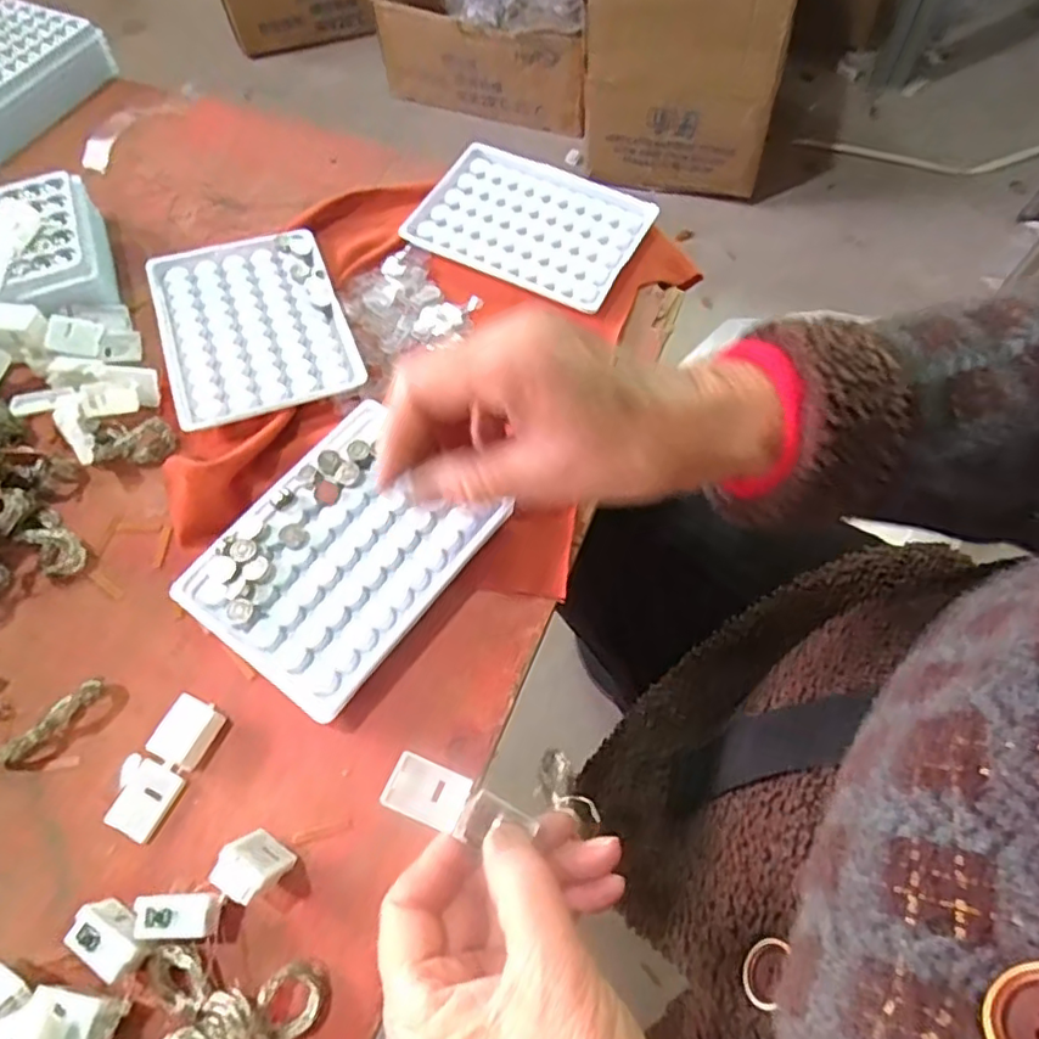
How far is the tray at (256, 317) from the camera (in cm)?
39.7
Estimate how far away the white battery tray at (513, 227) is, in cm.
43.5
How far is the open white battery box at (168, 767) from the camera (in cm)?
29.4
